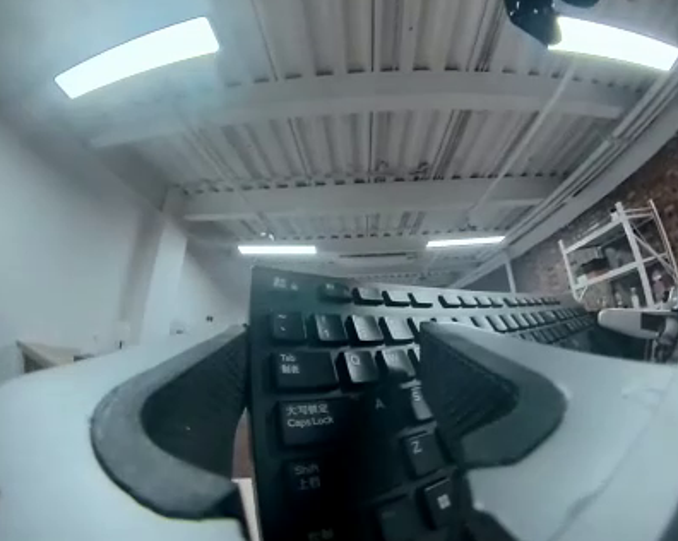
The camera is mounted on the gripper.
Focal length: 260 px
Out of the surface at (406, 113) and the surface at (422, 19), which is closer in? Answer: the surface at (422, 19)
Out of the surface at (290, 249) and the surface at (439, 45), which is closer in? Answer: the surface at (439, 45)
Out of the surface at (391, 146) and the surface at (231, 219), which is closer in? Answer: the surface at (391, 146)
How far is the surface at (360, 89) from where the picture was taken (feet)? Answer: approximately 4.9 feet
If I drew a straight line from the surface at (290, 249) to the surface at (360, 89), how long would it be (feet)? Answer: approximately 8.1 feet
